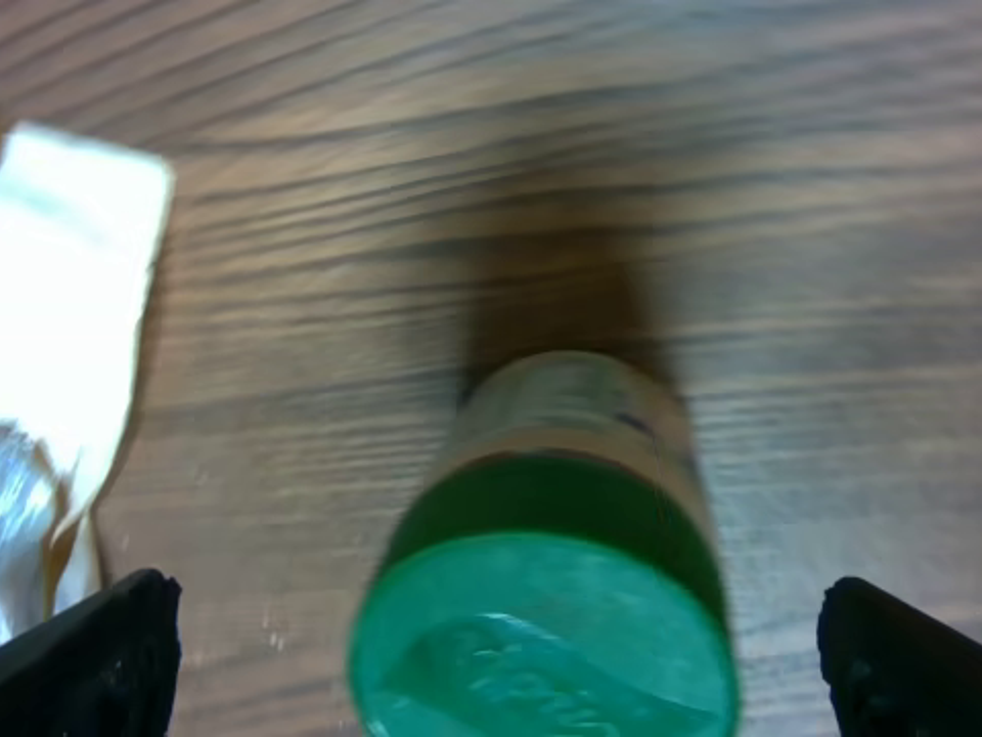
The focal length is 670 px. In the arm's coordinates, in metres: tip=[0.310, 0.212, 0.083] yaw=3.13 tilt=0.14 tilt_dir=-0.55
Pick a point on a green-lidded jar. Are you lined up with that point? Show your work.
Green-lidded jar: at (543, 623)
Spot straight below the gripper: (515, 600)
Error right in the image ≈ 0.004 m
Error up in the image ≈ -0.004 m
Image right, in the arm's axes = (cos(yaw), sin(yaw)) = (cos(3.13), sin(3.13)) = (-1.000, 0.012)
Image up, in the arm's axes = (-sin(yaw), cos(yaw)) = (-0.012, -1.000)
Move = error right × image right + error up × image up = 0.004 × (-1.000, 0.012) + (-0.004) × (-0.012, -1.000) = (-0.004, 0.004) m
New position = tip + move = (0.310, 0.212) + (-0.004, 0.004) = (0.306, 0.216) m
Length of the move = √((-0.004)² + 0.004²) = 0.006 m
Lined up (within 0.02 m)? 0.006 < 0.02, so yes
